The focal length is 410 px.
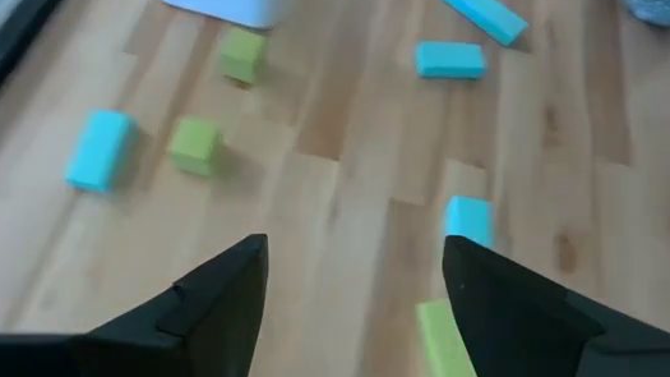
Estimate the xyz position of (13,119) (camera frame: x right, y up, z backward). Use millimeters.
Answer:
(-244, 52, -304)

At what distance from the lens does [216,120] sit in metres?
0.329

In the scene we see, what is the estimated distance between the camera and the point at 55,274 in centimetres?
26.7

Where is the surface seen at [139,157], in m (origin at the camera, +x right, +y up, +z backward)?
(-0.147, 0.023, -0.307)

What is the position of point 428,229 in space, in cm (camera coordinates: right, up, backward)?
(7.1, -3.1, -31.9)

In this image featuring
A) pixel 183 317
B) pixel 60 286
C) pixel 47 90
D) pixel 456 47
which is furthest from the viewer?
pixel 456 47

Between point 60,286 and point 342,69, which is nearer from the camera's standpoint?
point 60,286

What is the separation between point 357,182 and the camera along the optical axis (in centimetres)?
32.6

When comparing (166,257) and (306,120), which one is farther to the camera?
(306,120)

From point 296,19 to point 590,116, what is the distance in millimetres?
288

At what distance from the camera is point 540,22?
42.7 centimetres

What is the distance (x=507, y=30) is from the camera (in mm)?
399

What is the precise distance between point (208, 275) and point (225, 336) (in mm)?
13

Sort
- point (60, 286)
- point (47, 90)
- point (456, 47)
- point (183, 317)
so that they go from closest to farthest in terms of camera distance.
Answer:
point (183, 317) < point (60, 286) < point (47, 90) < point (456, 47)

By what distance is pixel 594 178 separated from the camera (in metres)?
0.361

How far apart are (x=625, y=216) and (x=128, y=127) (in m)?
0.410

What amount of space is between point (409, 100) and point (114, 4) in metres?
0.276

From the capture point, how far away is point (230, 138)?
1.066 feet

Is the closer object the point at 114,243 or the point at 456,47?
the point at 114,243

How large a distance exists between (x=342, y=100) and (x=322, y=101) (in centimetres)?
1.8

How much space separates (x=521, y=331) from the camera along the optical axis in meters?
0.075

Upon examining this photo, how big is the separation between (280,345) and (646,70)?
44.3 centimetres

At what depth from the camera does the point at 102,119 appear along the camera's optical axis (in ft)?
0.982
